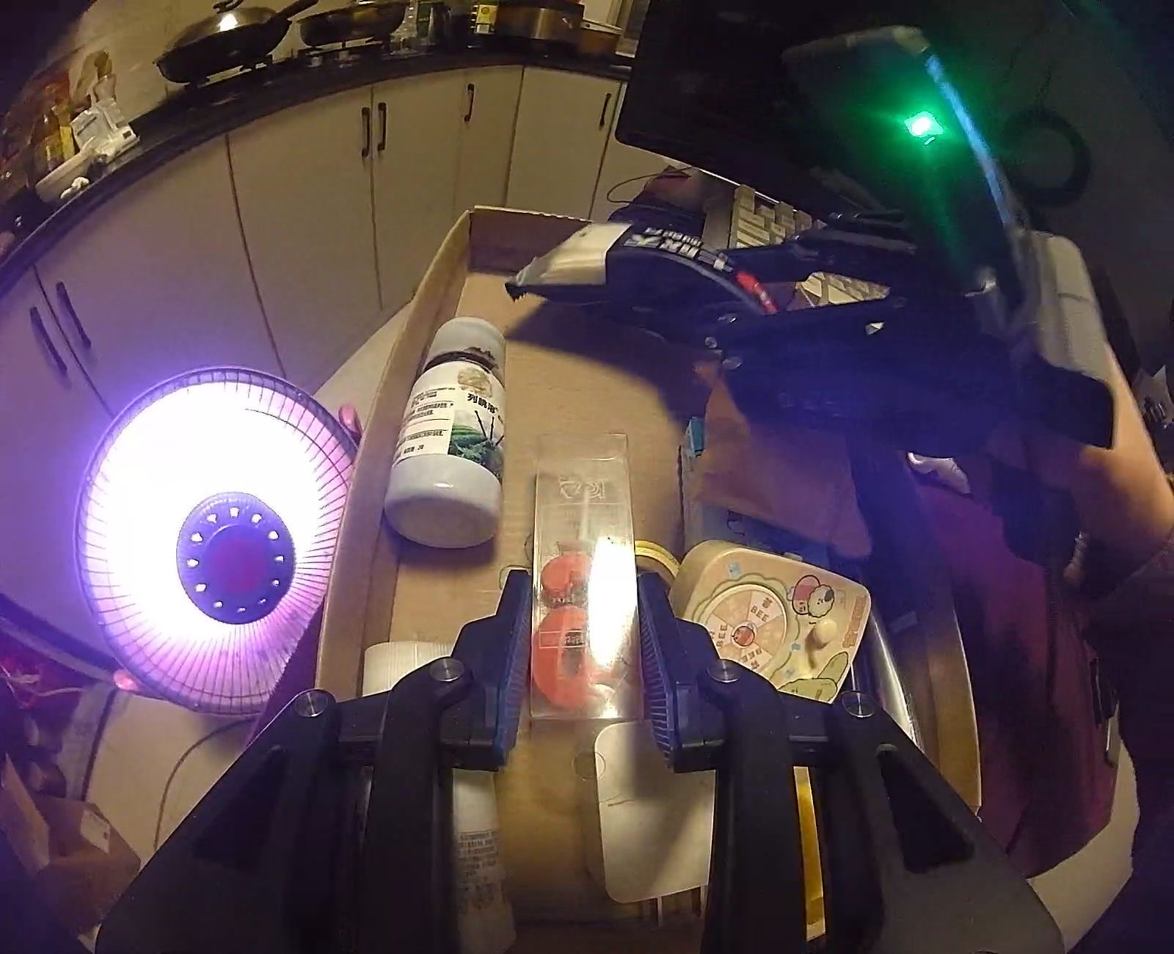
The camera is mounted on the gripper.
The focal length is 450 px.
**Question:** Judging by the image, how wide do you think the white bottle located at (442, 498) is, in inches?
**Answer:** Approximately 1.2 inches.

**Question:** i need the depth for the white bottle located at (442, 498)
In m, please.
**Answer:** Roughly 0.114 meters from the viewpoint.

